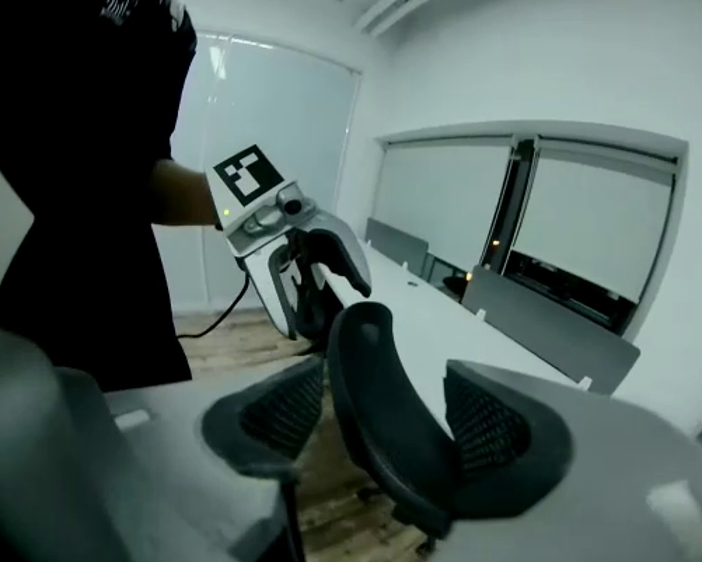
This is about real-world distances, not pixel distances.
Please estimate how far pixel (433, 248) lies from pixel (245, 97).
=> 1.92 m
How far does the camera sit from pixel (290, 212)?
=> 0.21 m
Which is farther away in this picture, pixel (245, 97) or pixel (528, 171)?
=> pixel (245, 97)
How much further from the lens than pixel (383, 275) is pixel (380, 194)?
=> 0.65 m
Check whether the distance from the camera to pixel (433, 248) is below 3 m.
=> yes
